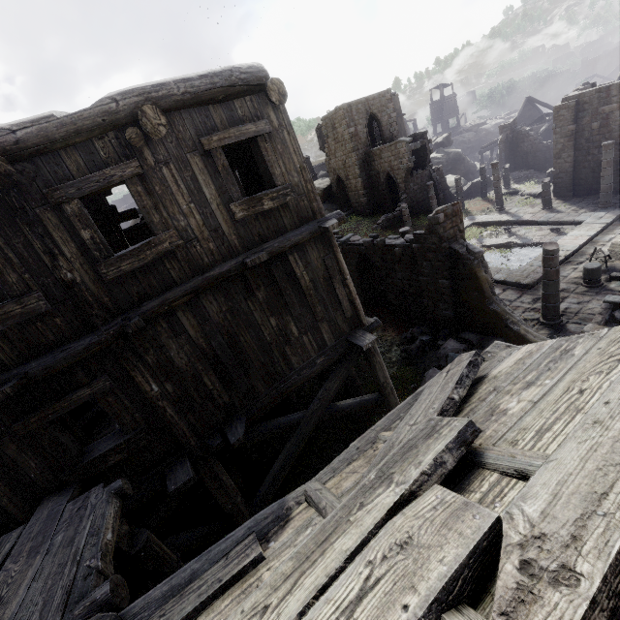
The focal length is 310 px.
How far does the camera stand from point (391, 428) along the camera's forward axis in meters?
3.33

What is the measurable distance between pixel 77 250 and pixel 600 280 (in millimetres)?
18490

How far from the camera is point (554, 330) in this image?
40.0 feet

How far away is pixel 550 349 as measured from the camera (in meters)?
3.00

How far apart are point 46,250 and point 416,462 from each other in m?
5.45

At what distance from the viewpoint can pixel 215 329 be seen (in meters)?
5.84

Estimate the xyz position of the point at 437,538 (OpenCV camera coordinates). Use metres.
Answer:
(0.59, 1.06, 1.43)

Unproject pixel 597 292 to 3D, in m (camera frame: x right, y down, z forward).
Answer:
(12.35, -0.77, 13.33)

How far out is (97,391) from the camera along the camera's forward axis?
16.4 ft

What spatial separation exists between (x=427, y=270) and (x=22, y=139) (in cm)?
1184

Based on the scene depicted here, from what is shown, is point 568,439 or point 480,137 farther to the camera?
point 480,137

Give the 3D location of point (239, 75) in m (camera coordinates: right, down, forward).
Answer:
(-1.20, -4.02, 5.30)

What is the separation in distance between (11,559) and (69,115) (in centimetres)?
566

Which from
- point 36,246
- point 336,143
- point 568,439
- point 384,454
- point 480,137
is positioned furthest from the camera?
point 480,137

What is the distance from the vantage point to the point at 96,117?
445 centimetres

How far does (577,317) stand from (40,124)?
16812 millimetres

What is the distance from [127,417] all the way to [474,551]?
18.5 ft

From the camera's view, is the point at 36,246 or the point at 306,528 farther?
the point at 36,246

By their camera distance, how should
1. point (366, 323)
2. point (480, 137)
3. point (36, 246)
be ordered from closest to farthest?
1. point (36, 246)
2. point (366, 323)
3. point (480, 137)

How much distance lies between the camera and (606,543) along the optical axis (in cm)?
104

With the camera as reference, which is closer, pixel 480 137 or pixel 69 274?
pixel 69 274

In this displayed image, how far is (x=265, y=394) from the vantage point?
21.7 feet

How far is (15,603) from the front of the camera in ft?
9.69
